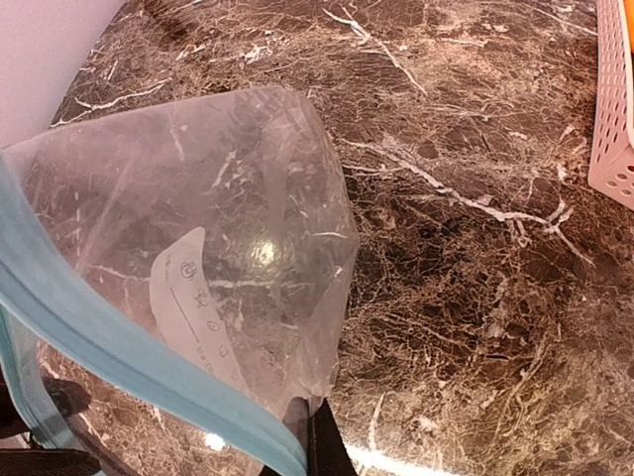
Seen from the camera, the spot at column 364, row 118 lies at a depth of 27.5 centimetres.
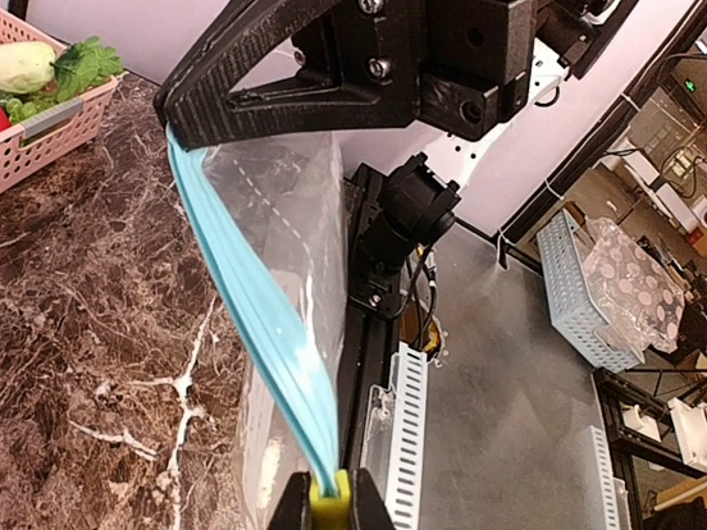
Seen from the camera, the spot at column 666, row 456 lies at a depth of 61.8 centimetres.
